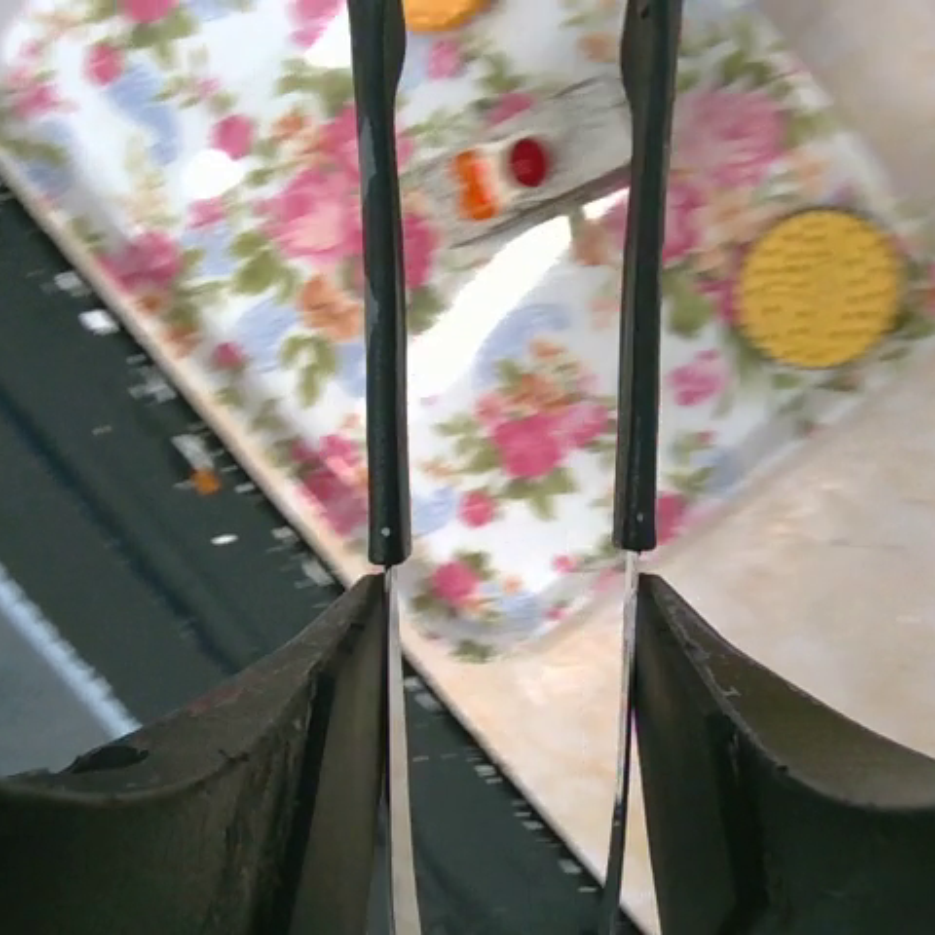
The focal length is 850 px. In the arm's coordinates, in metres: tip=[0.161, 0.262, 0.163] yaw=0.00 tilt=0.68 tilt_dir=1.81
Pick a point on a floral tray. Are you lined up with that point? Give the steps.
Floral tray: at (162, 108)
Where the gripper would land, going straight down: (602, 443)
Gap right in the image ≈ -0.155 m
Gap up in the image ≈ 0.113 m
Image right, in the arm's axes = (cos(yaw), sin(yaw)) = (cos(0.00), sin(0.00)) = (1.000, 0.000)
Image up, in the arm's axes = (-sin(yaw), cos(yaw)) = (0.000, 1.000)
Move = gap right × image right + gap up × image up = -0.155 × (1.000, 0.000) + 0.113 × (0.000, 1.000) = (-0.155, 0.113) m
Goal = tip + move = (0.161, 0.262) + (-0.155, 0.113) = (0.006, 0.375) m
Distance to move = √((-0.155)² + 0.113²) = 0.192 m
Lined up (within 0.02 m)? 0.192 ≥ 0.02, so no
